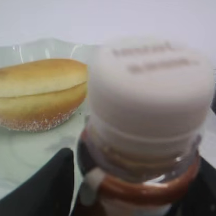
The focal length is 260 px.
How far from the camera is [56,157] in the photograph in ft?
0.355

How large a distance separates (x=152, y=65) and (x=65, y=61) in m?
0.215

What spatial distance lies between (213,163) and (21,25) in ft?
1.376

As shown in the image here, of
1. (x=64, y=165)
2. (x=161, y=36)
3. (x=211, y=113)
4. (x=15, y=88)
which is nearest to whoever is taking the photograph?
(x=64, y=165)

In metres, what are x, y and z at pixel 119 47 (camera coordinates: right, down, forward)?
(0.003, -0.016, 0.067)

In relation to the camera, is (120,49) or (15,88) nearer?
(120,49)

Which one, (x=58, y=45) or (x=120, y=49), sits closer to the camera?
(x=120, y=49)

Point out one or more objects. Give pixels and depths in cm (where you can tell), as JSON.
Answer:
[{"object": "golden bread roll", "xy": [27, 93], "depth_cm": 23.7}, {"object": "brown coffee bottle", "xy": [147, 138]}]

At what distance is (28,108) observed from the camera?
0.242 meters

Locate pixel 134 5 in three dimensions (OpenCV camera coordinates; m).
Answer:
(0.069, -0.263, 0.647)

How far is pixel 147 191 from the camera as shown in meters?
0.069

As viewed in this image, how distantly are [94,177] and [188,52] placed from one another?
40.2cm

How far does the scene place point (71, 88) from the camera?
0.252 m

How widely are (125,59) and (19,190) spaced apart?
0.180 feet

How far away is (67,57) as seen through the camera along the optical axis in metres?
0.318

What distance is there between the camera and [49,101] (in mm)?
246

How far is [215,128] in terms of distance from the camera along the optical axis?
293 millimetres

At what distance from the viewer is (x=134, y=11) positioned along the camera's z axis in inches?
23.81
